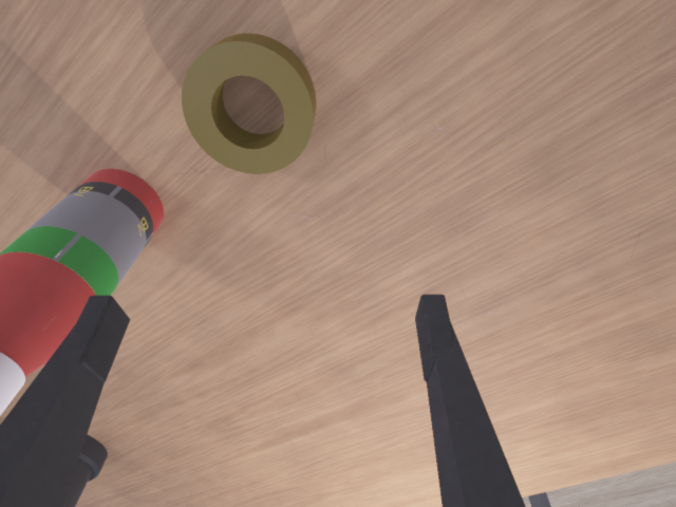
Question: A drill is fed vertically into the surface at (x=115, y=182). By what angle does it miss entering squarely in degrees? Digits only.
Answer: 89

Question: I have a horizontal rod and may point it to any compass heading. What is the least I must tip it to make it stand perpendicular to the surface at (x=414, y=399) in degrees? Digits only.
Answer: 90

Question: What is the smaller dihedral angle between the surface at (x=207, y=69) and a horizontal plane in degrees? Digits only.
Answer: 0

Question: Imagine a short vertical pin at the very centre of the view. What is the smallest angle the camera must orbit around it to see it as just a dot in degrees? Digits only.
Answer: 38

